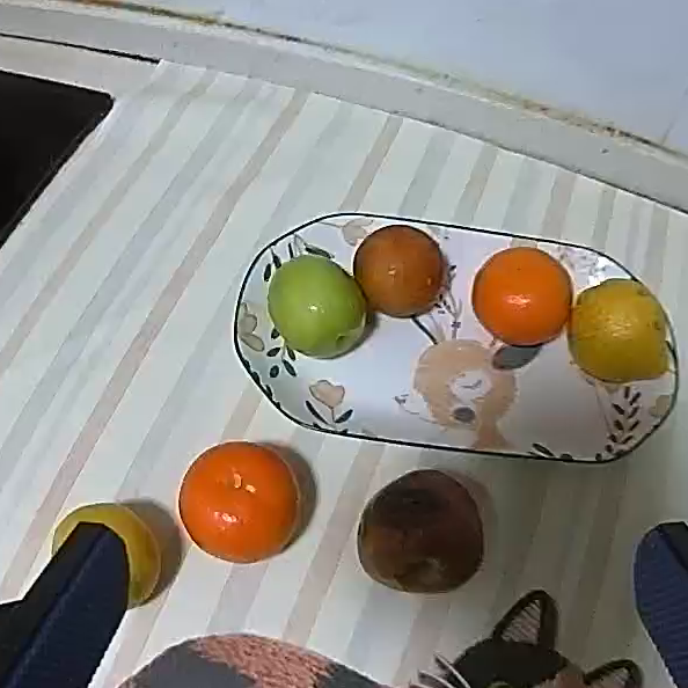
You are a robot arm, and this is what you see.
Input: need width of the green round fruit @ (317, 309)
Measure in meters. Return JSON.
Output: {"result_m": 0.052}
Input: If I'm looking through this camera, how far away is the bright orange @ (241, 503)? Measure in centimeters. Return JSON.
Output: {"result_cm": 34.6}
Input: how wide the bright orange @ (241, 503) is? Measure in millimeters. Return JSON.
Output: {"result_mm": 62}
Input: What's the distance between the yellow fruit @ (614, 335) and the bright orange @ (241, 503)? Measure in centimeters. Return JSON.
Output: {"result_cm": 22.9}
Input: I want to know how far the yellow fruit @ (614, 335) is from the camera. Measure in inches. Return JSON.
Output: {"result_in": 15.7}
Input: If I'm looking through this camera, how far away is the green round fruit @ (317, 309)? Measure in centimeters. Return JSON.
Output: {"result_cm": 40.1}
